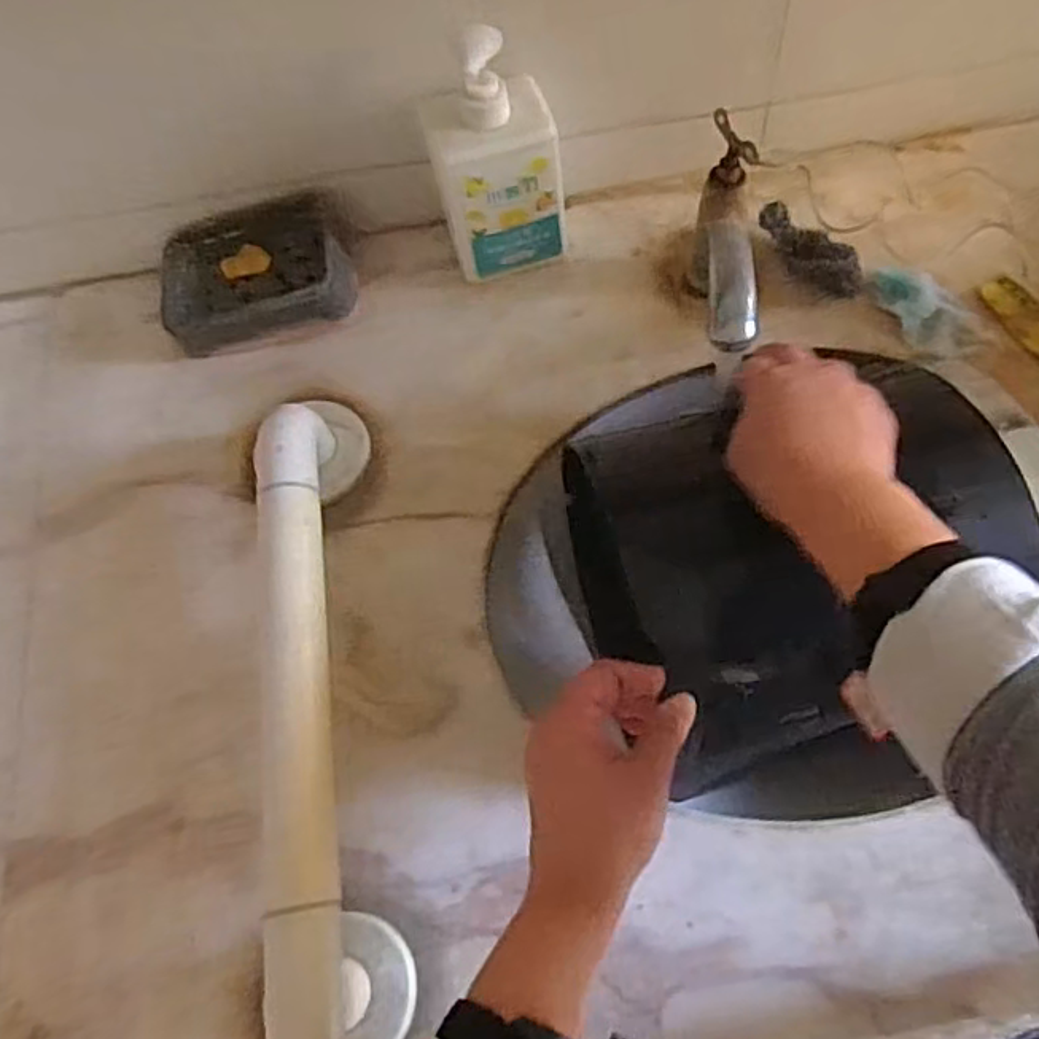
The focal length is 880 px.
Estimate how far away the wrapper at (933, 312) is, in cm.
62.0
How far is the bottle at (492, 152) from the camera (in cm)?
58.7
